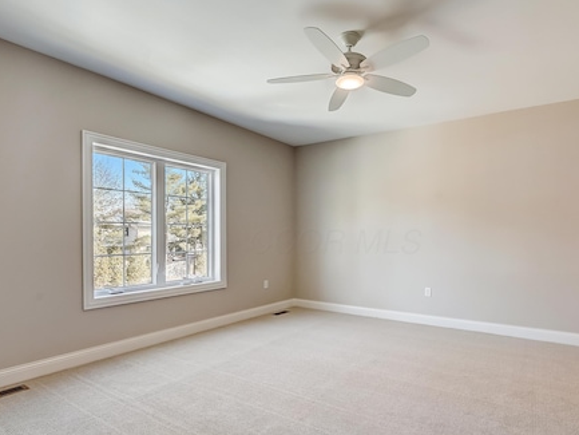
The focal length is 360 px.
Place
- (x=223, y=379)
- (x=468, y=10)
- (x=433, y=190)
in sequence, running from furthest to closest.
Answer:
1. (x=433, y=190)
2. (x=223, y=379)
3. (x=468, y=10)

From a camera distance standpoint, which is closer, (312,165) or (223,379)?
(223,379)

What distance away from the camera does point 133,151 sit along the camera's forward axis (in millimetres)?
3999

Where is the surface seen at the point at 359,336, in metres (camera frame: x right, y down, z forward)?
(0.84, 1.41, 4.05)

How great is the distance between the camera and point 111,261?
12.6 ft

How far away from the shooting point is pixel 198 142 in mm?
4591

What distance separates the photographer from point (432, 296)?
4466 millimetres

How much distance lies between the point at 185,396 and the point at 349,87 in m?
2.67

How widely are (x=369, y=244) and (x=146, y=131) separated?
3.15 metres

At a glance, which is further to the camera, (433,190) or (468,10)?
(433,190)

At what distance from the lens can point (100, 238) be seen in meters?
3.77

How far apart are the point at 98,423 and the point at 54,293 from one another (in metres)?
1.42

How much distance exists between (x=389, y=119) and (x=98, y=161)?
10.7 feet

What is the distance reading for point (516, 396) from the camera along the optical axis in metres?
2.39

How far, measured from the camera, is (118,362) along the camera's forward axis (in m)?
3.50

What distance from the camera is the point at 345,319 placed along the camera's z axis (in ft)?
16.1

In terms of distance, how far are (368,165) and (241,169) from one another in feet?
5.94

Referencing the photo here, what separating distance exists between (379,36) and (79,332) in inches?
142

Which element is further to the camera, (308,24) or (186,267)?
(186,267)

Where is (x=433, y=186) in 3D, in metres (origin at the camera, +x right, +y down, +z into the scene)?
(1.92, -0.40, 4.54)

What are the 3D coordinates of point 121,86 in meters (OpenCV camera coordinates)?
(-1.63, -1.28, 3.90)

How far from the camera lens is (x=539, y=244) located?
12.2ft

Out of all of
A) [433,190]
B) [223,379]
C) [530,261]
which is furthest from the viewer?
[433,190]
